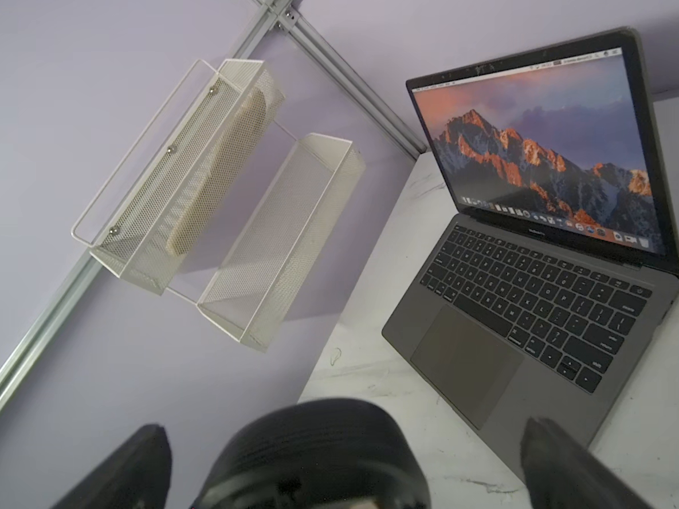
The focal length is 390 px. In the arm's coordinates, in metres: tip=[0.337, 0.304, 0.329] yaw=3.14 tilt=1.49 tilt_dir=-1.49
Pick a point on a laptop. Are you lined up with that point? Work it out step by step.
Laptop: pixel (533, 308)
Where the gripper would land if lowered vertically: (343, 442)
Offset right in the image: about -0.010 m (as if seen from straight overhead; perspective puts the point's pixel right of the landing spot)
Offset up in the image: about 0.252 m
Image right, in the arm's axes = (cos(yaw), sin(yaw)) = (cos(3.14), sin(3.14)) = (-1.000, 0.002)
Image up, in the arm's axes = (-sin(yaw), cos(yaw)) = (-0.002, -1.000)
Move = offset right * image right + offset up * image up = -0.010 * (-1.000, 0.002) + 0.252 * (-0.002, -1.000) = (0.009, -0.252) m
Goal = tip + move = (0.337, 0.304) + (0.009, -0.252) = (0.346, 0.052) m
Length of the move = sqrt(0.009^2 + (-0.252)^2) = 0.252 m
Lined up (within 0.02 m)? 0.252 >= 0.02, so no
